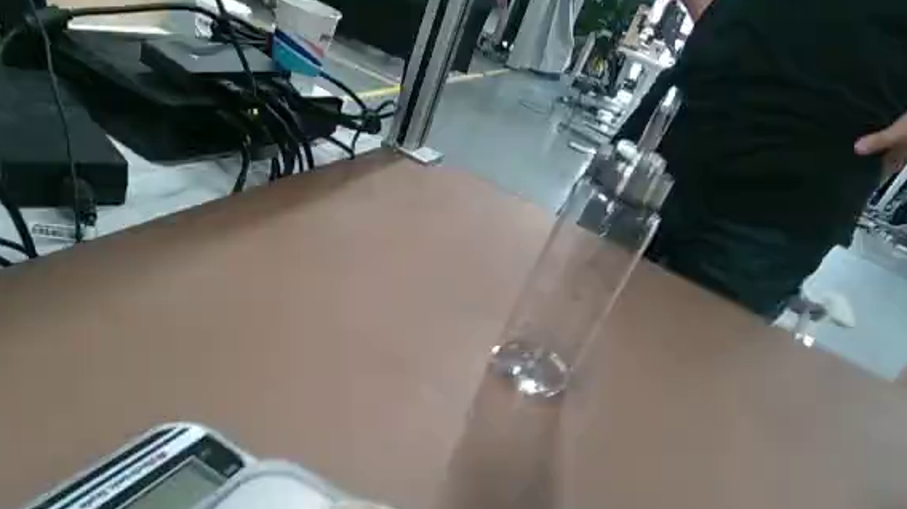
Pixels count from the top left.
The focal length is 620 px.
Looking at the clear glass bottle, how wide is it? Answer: approx. 2.3in
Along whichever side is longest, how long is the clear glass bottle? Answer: approx. 8.3in
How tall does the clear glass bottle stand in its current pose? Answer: approx. 6.7in
